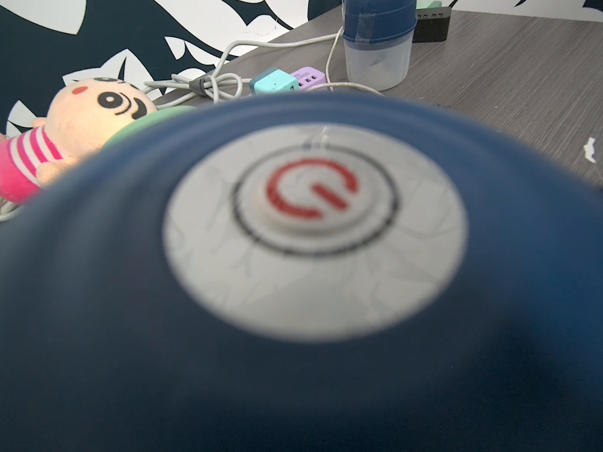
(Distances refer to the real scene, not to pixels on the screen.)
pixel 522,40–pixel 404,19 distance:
22.0 cm.
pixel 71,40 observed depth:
39.0 cm.
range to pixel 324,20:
55.4 cm.
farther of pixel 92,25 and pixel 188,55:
Pixel 188,55.
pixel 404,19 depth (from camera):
27.4 cm.
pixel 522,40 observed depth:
34.5 cm.
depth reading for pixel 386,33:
27.8 cm.
